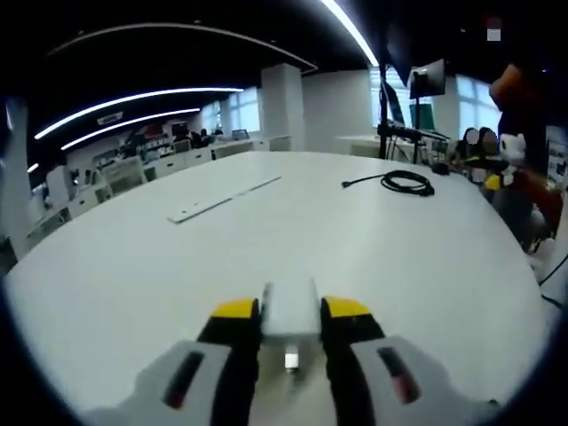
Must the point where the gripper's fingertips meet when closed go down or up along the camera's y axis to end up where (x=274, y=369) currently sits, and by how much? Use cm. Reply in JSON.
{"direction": "down", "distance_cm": 5.2}

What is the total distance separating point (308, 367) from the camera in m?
0.09

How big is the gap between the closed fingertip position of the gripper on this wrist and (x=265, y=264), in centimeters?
6.9

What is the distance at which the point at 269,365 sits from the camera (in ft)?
0.30

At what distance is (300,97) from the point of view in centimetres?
383.0

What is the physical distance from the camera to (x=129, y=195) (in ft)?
1.78

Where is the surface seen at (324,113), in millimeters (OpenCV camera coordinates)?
(959, -2619, 4380)

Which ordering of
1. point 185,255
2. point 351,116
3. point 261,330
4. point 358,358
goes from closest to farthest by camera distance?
point 358,358 → point 261,330 → point 185,255 → point 351,116

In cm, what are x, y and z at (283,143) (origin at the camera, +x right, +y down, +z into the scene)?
(-7.5, -118.6, 306.2)

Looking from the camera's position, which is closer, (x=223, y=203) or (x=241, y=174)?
(x=223, y=203)

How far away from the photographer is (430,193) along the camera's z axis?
0.31 metres

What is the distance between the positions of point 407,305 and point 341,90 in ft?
16.79

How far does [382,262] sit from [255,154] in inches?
33.30

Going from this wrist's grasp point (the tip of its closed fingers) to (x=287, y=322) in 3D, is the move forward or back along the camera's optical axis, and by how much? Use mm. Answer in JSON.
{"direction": "back", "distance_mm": 41}

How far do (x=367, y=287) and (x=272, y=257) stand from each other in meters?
0.10

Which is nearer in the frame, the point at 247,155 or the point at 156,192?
the point at 156,192

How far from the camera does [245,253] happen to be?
0.21 meters

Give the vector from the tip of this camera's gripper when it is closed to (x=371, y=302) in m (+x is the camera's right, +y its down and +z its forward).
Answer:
(0.072, 0.024, 0.008)

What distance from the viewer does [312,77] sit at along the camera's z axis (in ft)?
13.45

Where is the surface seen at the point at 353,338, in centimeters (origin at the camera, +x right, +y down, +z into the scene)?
(2.8, 5.4, 6.3)

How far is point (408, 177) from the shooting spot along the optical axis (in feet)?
1.36

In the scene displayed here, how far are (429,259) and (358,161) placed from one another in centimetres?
49.3

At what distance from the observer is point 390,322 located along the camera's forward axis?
0.361ft

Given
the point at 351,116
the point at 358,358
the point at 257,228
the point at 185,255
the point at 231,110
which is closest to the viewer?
the point at 358,358

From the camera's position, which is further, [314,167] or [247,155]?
[247,155]

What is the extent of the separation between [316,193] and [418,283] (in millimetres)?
250

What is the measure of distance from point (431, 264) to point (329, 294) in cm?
12.0
